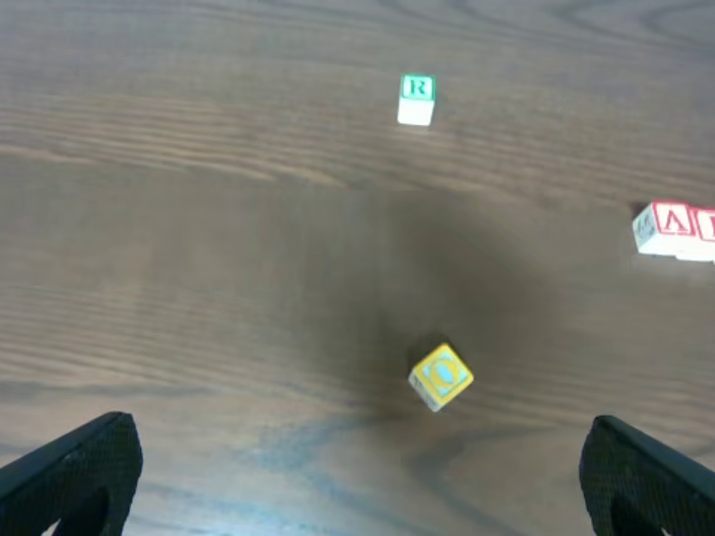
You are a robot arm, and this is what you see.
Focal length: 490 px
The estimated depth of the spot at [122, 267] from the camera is 38 centimetres.
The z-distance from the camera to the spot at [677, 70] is 47 centimetres.
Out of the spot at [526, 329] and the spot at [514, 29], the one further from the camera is the spot at [514, 29].
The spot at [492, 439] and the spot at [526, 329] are 9 centimetres apart.
